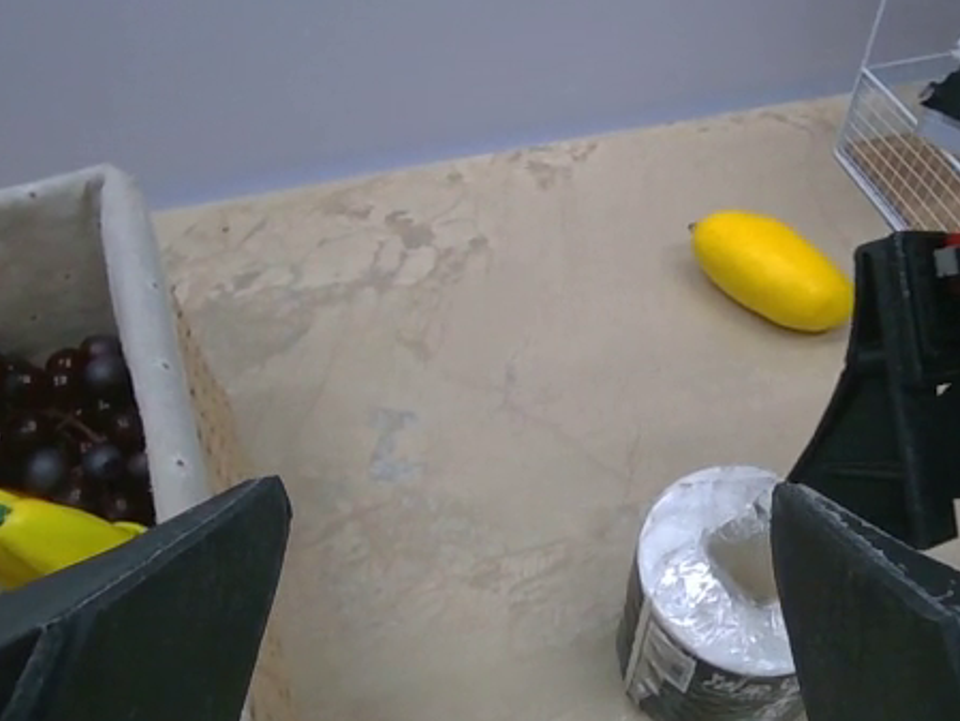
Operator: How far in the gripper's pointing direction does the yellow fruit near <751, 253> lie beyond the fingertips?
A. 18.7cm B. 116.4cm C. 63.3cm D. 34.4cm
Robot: D
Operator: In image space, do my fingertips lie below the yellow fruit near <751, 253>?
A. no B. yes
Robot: B
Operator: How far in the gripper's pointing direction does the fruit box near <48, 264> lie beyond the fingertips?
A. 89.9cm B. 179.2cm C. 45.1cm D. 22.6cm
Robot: D
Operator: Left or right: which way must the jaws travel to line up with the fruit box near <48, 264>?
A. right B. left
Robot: B
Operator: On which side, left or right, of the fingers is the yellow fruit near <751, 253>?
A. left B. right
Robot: B
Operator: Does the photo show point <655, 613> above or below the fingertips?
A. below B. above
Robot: A
